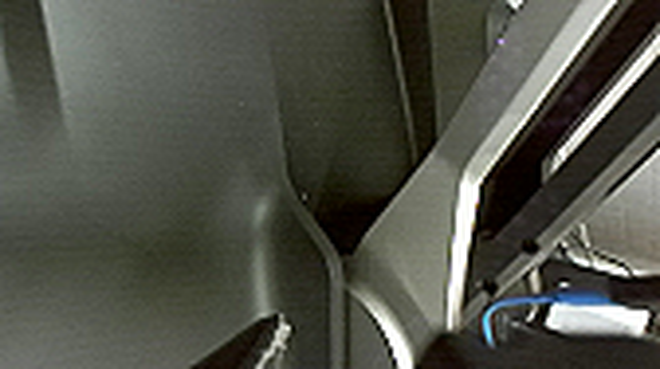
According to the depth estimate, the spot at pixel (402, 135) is 39 cm from the camera.
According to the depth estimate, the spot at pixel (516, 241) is 18 cm from the camera.
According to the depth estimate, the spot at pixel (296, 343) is 24 cm from the camera.
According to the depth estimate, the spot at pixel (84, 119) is 18 cm from the camera.
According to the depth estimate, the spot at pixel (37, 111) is 16 cm from the camera.
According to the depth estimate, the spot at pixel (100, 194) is 18 cm from the camera.
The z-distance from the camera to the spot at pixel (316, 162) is 32 cm.
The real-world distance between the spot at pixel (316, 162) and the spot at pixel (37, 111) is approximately 20 cm.
